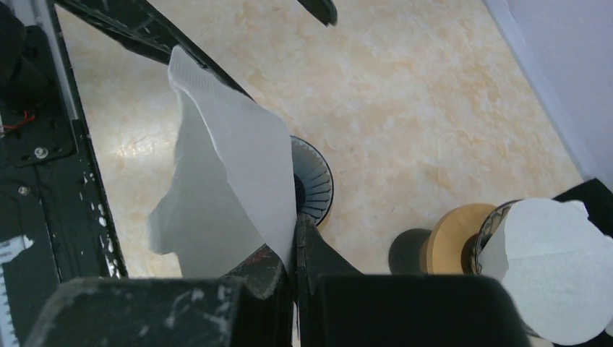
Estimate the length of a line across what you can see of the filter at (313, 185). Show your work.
True span: about 7.3 cm
Edge pixels: (310, 144), (317, 224)
Span in pixels = sqrt((317 - 310)^2 + (224 - 144)^2) = 80 px
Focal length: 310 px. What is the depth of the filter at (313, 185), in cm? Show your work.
Depth = focal length * true span / span in pixels = 310 * 7.3 / 80 = 28.3 cm
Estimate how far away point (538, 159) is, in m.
0.52
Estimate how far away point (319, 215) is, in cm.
28.0
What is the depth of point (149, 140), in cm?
42.9
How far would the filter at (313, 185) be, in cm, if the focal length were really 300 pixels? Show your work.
Depth = focal length * true span / span in pixels = 300 * 7.3 / 80 = 27.4 cm
